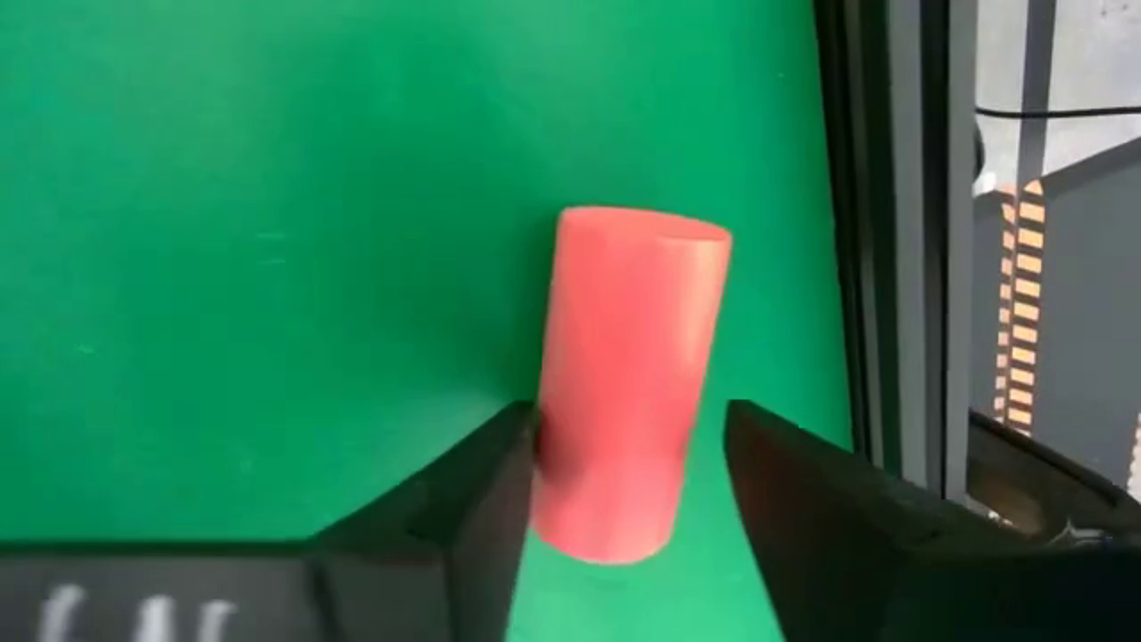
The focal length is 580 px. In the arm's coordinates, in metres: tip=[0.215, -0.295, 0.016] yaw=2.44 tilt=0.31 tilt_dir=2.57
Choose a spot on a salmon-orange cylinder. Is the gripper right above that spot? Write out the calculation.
Salmon-orange cylinder: at (624, 378)
Going straight down, the gripper lands at: (631, 423)
Gap right in the image ≈ -0.006 m
Gap up in the image ≈ 0.015 m
Image right, in the arm's axes = (cos(yaw), sin(yaw)) = (cos(2.44), sin(2.44)) = (-0.764, 0.645)
Image up, in the arm's axes = (-sin(yaw), cos(yaw)) = (-0.645, -0.764)
Move = gap right * image right + gap up * image up = -0.006 * (-0.764, 0.645) + 0.015 * (-0.645, -0.764) = (-0.005, -0.015) m
Target = tip + move = (0.215, -0.295) + (-0.005, -0.015) = (0.210, -0.310) m
Distance to move = sqrt((-0.005)^2 + (-0.015)^2) = 0.016 m
Lined up (within 0.02 m)? 0.016 < 0.02, so yes
